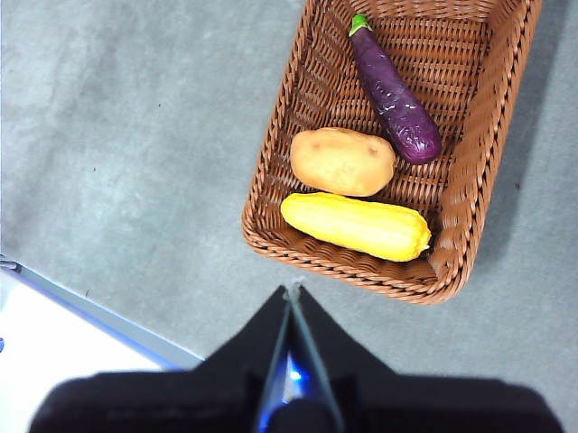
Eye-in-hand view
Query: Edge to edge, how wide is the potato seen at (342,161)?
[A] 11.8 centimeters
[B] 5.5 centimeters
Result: B
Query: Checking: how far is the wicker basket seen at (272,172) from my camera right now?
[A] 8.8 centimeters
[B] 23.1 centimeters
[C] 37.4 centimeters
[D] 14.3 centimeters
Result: C
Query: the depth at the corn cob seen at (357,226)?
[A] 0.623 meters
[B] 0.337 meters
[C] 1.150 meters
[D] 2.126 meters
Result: B
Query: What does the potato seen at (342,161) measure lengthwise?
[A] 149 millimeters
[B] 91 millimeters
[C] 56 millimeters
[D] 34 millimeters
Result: B
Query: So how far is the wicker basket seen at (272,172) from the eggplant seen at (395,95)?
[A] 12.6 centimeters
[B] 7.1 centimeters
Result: A
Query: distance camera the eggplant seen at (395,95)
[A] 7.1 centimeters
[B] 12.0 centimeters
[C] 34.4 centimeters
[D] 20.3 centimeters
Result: C
